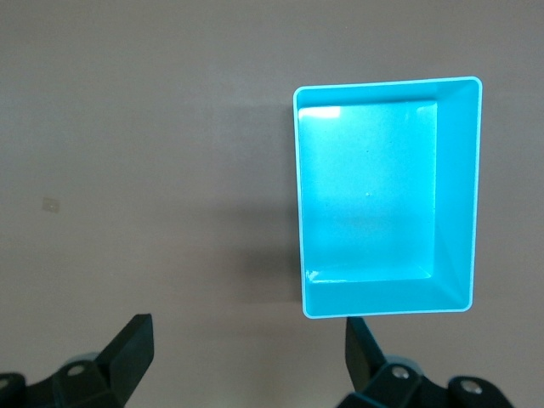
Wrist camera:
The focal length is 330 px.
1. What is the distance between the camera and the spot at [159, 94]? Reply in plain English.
It's roughly 52.1 centimetres from the lens.
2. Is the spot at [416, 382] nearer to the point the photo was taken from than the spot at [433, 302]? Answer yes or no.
Yes
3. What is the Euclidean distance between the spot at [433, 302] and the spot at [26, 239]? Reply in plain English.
My estimate is 67.5 centimetres.
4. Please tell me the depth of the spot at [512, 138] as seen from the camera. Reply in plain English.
About 52.0 centimetres.
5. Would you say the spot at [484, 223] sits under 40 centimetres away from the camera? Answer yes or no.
No
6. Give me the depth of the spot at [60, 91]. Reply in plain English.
Depth: 52.3 centimetres.
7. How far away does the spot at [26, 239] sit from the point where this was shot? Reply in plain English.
56.4 centimetres from the camera.
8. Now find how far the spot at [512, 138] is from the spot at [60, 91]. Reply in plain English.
Approximately 72.8 centimetres.
